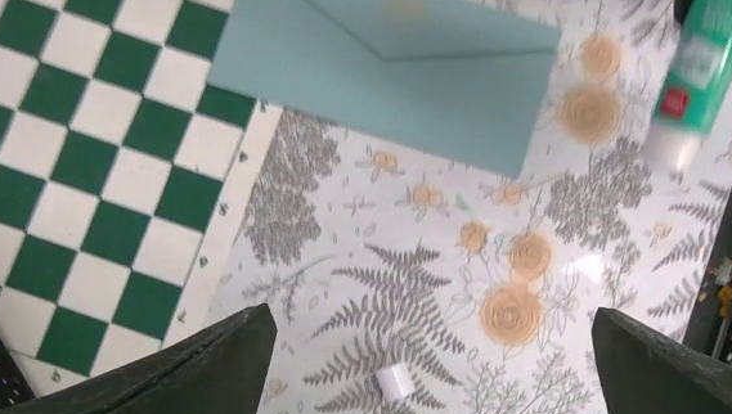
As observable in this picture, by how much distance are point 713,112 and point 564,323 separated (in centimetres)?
20.9

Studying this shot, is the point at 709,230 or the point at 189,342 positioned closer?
the point at 189,342

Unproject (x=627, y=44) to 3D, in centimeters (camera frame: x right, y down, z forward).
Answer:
(18.1, -11.3, 37.2)

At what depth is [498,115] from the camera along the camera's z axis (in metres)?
0.372

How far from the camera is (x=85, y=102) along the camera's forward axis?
0.401m

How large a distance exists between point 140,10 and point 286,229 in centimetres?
18.1

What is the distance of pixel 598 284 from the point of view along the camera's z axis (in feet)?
1.139

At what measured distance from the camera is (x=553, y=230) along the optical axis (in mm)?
356

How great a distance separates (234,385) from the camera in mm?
124

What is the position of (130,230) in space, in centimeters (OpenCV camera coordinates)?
(-15.2, 1.7, 38.3)

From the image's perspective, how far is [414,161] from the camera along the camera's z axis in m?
0.373

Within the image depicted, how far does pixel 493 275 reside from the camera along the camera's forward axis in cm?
35.5

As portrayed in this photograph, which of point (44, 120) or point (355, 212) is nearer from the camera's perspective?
point (355, 212)

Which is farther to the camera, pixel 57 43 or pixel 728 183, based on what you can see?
pixel 57 43

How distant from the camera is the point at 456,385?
346 millimetres

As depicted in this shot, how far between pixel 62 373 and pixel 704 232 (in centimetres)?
43.1

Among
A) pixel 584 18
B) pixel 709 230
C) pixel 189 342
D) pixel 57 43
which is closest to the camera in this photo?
pixel 189 342

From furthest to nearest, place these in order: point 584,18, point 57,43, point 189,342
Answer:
1. point 57,43
2. point 584,18
3. point 189,342

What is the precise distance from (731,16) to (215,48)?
12.77 inches

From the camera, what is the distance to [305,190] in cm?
37.7

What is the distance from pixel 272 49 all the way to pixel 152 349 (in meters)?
0.213

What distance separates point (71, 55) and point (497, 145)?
29.3 centimetres

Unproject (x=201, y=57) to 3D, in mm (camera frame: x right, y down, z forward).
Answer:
(-109, -100, 399)
